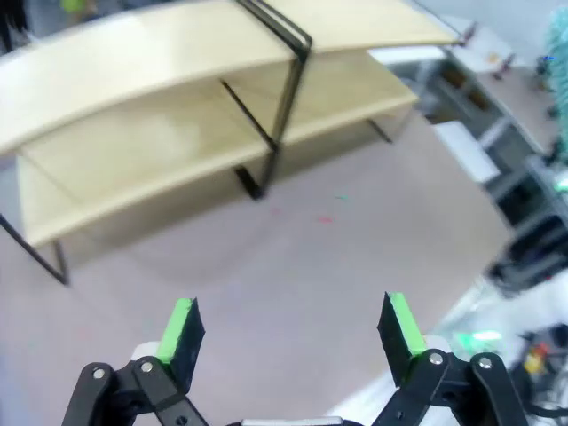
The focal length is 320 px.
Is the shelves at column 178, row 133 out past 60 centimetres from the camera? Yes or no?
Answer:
no
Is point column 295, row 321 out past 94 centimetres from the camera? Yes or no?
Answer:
no
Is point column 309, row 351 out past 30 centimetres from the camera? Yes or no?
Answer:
yes
